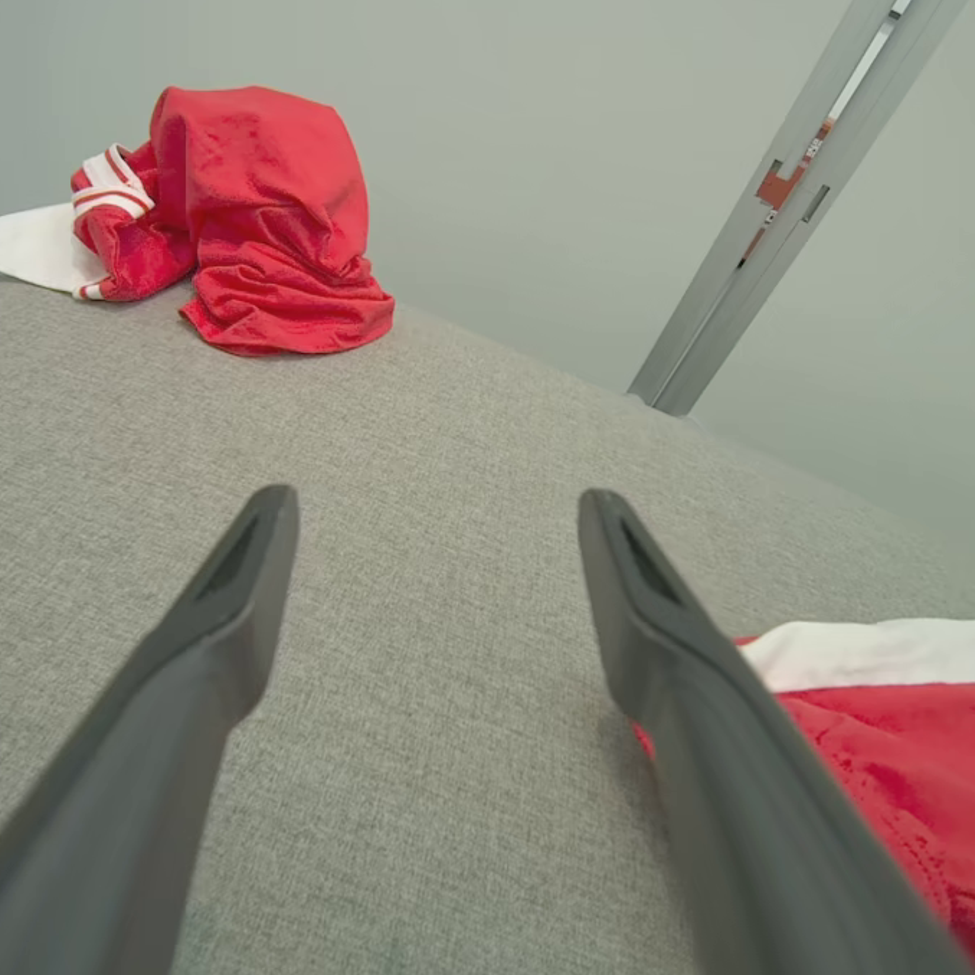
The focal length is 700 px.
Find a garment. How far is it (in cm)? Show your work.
Position in the image: (234, 198)
Edge pixels: (73, 224), (367, 217)
Size in pixels = sqrt((367 - 73)^2 + (224 - 217)^2) = 294 px
Real size ≈ 15.3 cm
Distance from the camera = focal length * real size / size in pixels = 700 * 15.3 / 294 = 36.4 cm
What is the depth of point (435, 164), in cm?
69.5
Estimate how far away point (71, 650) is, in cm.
20.2
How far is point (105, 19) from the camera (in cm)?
69.0
